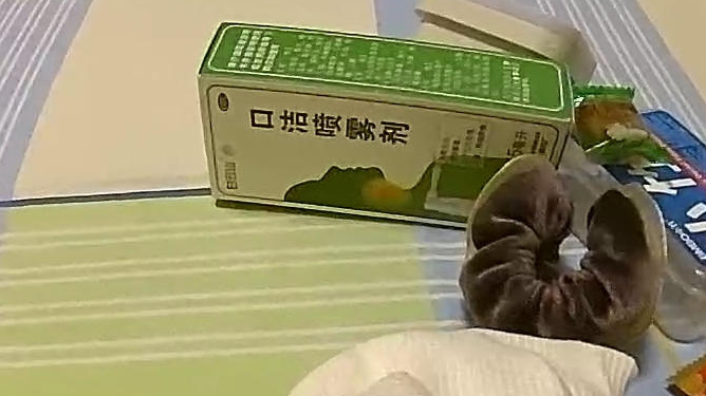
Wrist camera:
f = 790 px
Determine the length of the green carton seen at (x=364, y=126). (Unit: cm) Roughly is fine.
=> around 11 centimetres
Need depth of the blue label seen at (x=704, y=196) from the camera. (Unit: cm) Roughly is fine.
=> around 25 centimetres
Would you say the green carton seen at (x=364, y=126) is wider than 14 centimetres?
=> no
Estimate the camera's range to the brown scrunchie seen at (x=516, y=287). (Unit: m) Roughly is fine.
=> around 0.22 metres
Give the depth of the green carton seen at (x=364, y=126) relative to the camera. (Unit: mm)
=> around 237 millimetres
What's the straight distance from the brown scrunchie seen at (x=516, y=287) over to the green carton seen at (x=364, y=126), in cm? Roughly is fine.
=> around 7 centimetres
